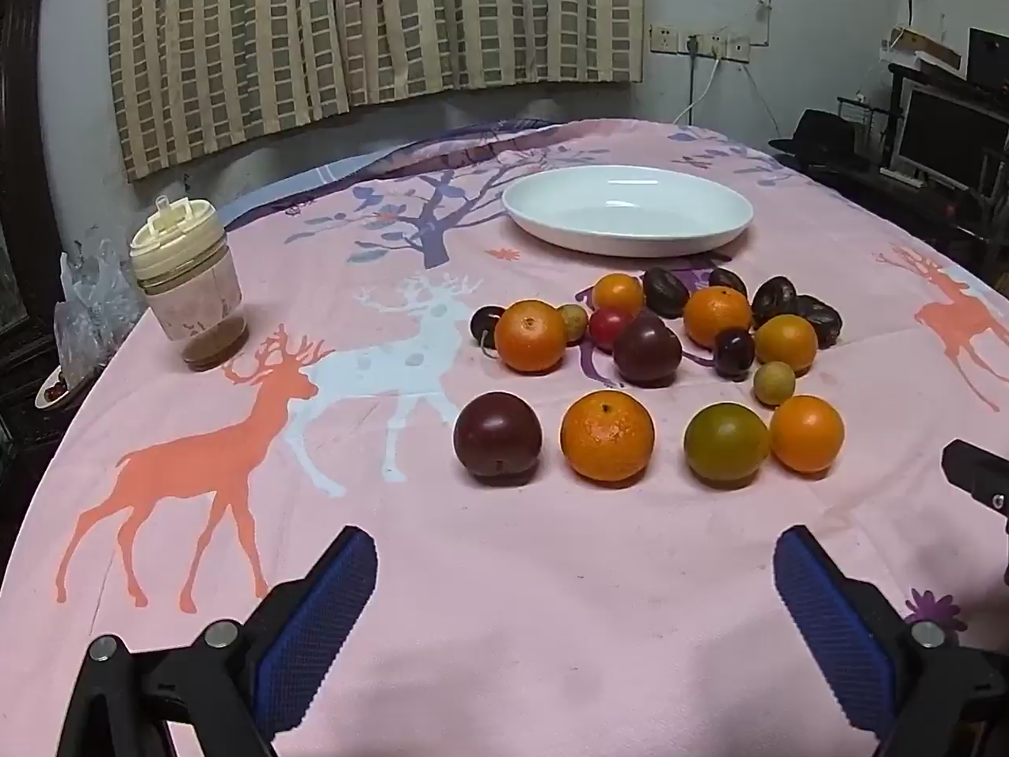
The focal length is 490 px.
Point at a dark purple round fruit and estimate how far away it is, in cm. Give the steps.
Position in the image: (499, 427)
Endpoints: (454, 435), (542, 435)
Apparent span = 542 - 454 = 88 px
Actual span: about 4.0 cm
Depth = focal length * actual span / apparent span = 490 * 4.0 / 88 = 22.3 cm
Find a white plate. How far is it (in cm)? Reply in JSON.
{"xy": [595, 209], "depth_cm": 51.5}
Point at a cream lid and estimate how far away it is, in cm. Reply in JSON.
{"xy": [182, 231], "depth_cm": 25.2}
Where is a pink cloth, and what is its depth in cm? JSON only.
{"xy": [573, 695], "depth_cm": 14.4}
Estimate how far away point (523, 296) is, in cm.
36.1
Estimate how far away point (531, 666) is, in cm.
15.4
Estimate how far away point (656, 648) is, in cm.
15.7
